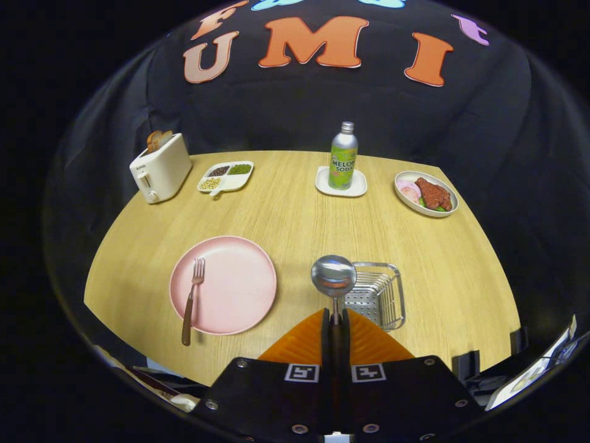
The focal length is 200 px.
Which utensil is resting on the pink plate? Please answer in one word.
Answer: Fork
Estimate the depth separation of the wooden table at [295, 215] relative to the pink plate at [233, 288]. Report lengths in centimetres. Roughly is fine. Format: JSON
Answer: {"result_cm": 13}
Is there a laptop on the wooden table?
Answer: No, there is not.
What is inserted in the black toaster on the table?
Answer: The toaster is white rather than black, and it appears to hold slices of bread.
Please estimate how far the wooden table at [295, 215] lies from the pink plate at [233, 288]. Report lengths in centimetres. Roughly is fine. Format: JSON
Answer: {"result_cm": 22}
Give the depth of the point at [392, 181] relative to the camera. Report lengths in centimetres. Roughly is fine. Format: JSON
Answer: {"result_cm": 53}
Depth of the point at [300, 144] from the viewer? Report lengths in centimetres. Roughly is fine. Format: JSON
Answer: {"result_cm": 76}
